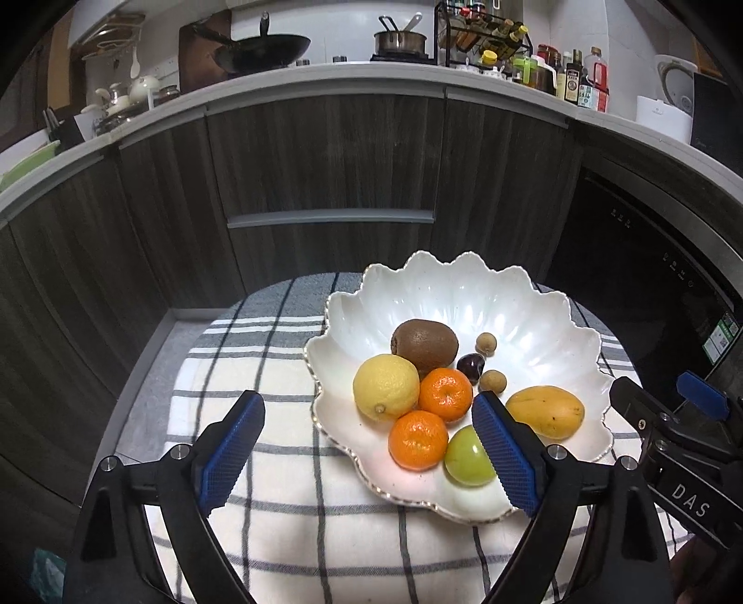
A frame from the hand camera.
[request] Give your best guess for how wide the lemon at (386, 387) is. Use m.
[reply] roughly 0.051 m
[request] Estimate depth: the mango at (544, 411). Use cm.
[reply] Approximately 19.5 cm.
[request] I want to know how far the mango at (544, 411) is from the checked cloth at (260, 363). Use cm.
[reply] Straight line: 28.4 cm.
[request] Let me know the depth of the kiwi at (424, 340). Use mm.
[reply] Around 245 mm.
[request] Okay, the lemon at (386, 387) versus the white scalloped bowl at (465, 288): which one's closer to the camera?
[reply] The lemon is nearer.
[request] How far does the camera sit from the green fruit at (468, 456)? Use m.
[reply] Looks like 0.174 m.
